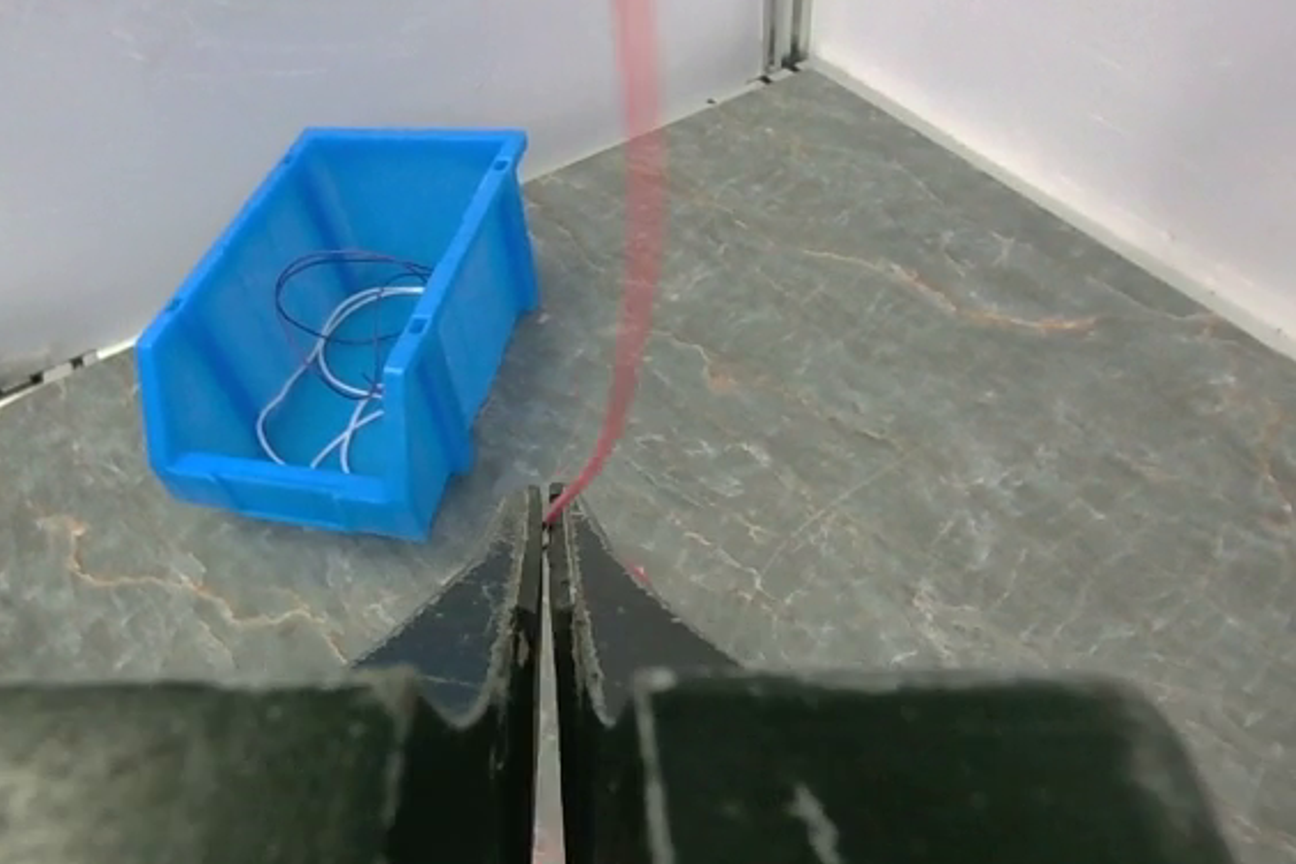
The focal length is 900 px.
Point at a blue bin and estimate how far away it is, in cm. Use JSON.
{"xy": [426, 196], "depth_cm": 57.9}
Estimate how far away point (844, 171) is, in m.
0.654
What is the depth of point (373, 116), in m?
0.690
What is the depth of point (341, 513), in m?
0.452
